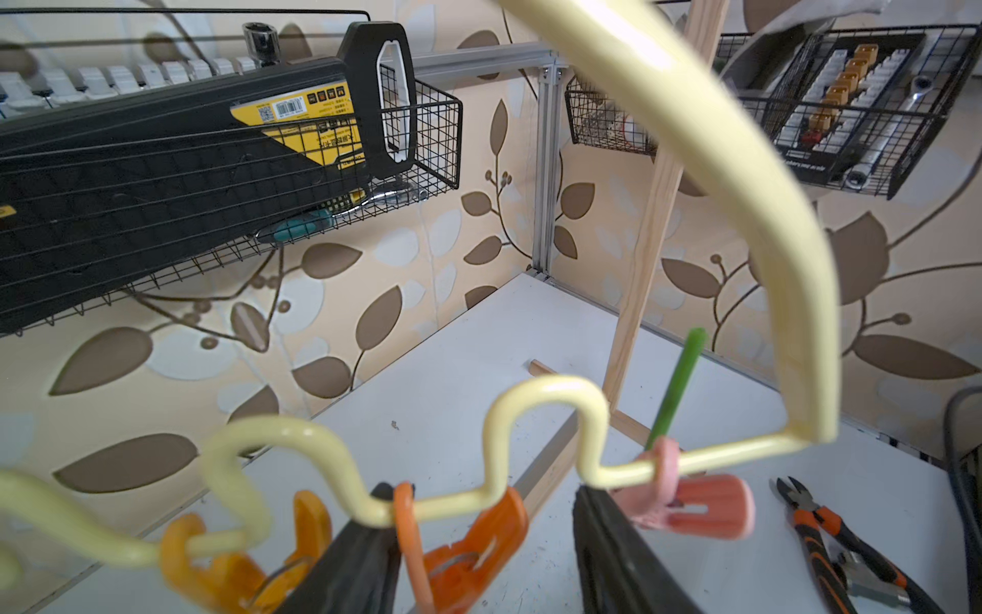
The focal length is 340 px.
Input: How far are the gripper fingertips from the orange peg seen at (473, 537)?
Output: 13 millimeters.
